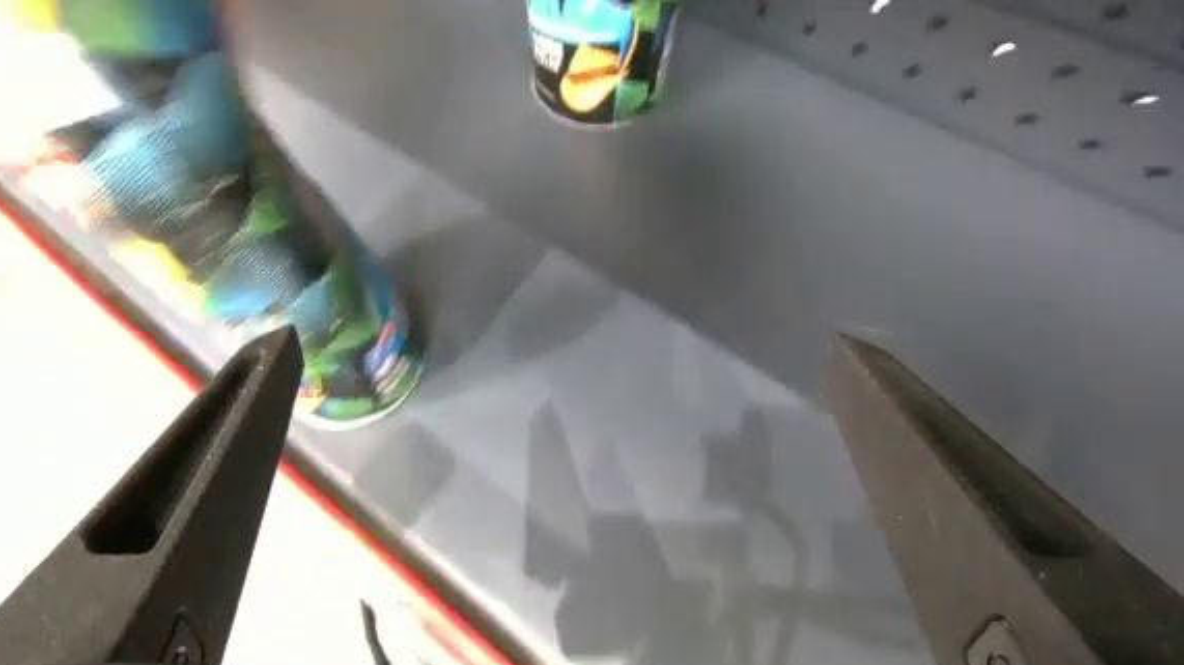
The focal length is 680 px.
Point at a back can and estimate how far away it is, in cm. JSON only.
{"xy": [598, 50], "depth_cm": 30.0}
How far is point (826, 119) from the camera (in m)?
0.326
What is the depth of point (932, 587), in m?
0.091
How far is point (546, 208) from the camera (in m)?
0.329
